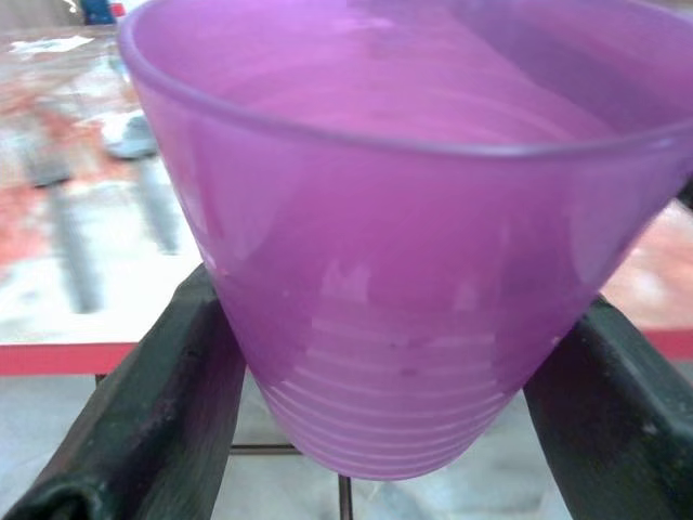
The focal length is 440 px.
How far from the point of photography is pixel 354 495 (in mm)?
818

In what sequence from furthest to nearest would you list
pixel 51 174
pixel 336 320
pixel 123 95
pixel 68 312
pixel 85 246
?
pixel 123 95 → pixel 51 174 → pixel 85 246 → pixel 68 312 → pixel 336 320

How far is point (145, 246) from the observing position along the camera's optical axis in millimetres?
219

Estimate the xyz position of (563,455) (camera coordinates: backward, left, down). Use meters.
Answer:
(-0.070, -0.034, 0.032)

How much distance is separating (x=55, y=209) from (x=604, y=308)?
10.83 inches

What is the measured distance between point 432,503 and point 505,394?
0.859 m

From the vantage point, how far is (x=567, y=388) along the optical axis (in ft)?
0.224

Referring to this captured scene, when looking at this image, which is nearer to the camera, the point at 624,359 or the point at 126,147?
the point at 624,359

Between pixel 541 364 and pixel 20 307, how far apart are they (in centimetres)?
20.3

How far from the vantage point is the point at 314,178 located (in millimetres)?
51

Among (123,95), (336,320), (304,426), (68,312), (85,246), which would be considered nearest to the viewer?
(336,320)

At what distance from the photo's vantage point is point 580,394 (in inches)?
2.58

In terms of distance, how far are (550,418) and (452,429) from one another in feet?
0.053

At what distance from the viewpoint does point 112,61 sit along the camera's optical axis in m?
0.574

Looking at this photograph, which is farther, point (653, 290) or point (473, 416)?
point (653, 290)

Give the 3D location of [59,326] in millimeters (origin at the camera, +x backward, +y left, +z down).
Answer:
(-175, 116, 28)

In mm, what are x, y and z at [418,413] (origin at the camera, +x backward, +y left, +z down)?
(-69, -11, 24)

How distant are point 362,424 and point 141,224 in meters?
0.203

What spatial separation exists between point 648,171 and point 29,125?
44.3 centimetres

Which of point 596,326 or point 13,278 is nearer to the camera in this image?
point 596,326

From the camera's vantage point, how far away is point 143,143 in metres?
0.322

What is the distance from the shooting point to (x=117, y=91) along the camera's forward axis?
0.448m

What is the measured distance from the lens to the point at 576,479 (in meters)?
0.067
